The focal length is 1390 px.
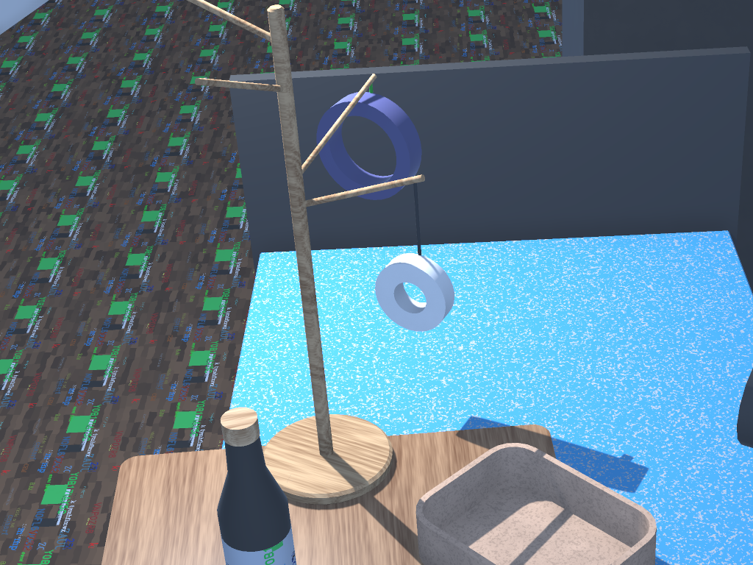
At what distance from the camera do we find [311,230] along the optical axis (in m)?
1.787

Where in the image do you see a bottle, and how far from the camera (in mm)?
(251, 499), 1134 mm

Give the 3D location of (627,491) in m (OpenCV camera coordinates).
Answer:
(0.246, 0.205, 1.356)

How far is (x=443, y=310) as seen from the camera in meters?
1.221

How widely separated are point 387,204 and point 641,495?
0.570m

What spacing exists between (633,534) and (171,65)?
12.589ft

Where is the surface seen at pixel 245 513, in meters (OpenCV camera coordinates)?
(-0.108, 0.190, 1.137)

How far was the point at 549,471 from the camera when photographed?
52.33 inches

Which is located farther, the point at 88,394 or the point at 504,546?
the point at 88,394

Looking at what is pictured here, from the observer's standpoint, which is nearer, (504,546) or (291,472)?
(504,546)

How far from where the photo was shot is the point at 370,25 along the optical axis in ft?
16.569

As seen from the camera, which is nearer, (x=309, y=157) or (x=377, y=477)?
(x=309, y=157)

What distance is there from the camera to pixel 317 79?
167.6cm

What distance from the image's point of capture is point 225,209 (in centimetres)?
391.8

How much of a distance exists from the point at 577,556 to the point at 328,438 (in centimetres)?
28.1

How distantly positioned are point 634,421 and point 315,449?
0.335 metres

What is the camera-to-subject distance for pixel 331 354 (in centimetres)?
159.6

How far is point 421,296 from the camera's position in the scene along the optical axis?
1.688 m
